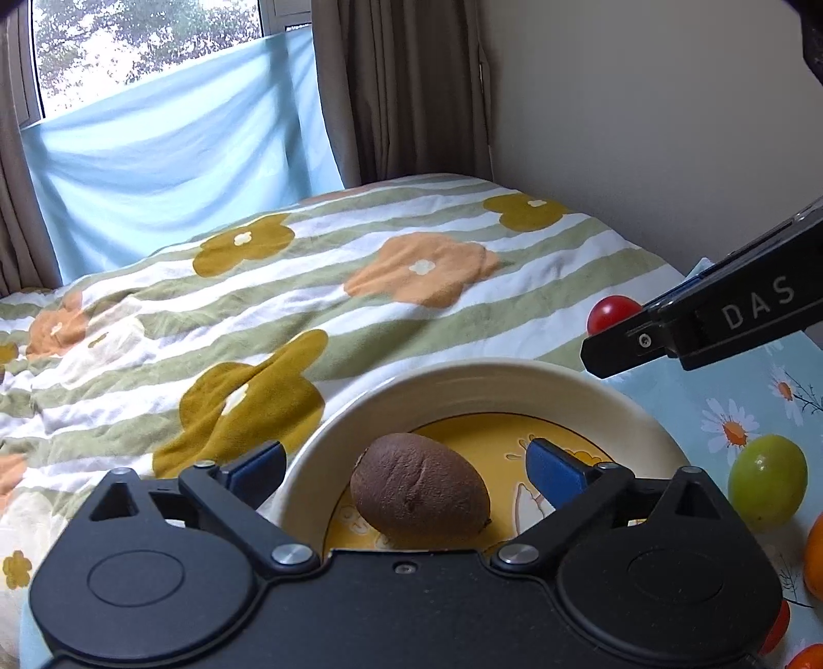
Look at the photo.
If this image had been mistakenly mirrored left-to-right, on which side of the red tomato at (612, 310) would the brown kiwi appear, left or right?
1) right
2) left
1) right
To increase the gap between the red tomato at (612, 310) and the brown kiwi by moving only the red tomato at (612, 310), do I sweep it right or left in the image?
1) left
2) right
2) right
